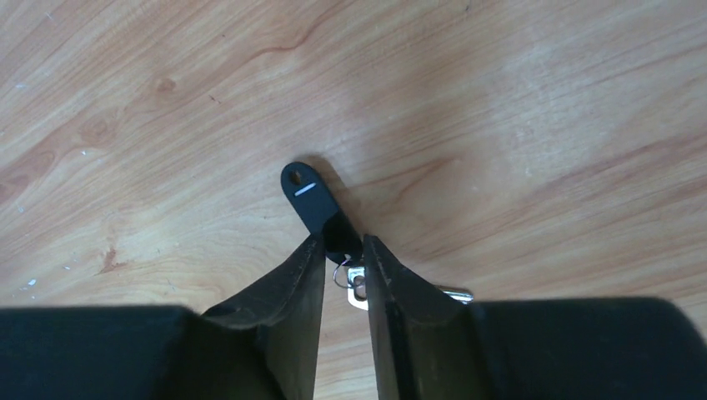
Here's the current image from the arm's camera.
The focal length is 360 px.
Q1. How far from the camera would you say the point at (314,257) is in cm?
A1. 11.6cm.

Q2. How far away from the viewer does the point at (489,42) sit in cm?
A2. 11.3cm.

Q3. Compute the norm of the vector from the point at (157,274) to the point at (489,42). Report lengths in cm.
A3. 19.0cm.

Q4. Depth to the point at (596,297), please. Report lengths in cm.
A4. 13.5cm.

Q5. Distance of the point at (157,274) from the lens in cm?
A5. 19.2cm.

